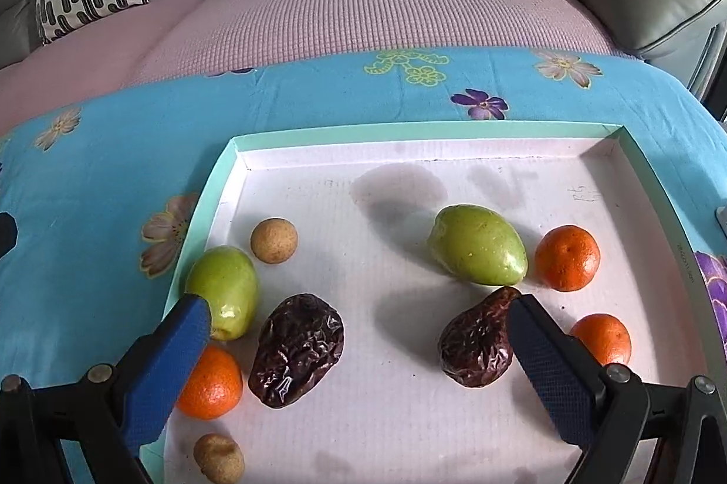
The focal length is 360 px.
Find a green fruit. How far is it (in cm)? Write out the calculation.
Position in the image: (469, 241)
Opposite edges: (469, 280), (492, 211)
Apparent size = sqrt((492 - 469)**2 + (280 - 211)**2) = 73 px
Actual size ~ 3.5 cm
Distance = focal length * actual size / apparent size = 360 * 3.5 / 73 = 17.3 cm
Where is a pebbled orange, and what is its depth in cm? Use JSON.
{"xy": [212, 391], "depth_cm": 13.2}
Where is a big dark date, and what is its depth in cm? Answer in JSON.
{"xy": [303, 336], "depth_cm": 14.5}
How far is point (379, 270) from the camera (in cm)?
19.6
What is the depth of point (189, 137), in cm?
29.5
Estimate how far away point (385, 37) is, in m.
0.396
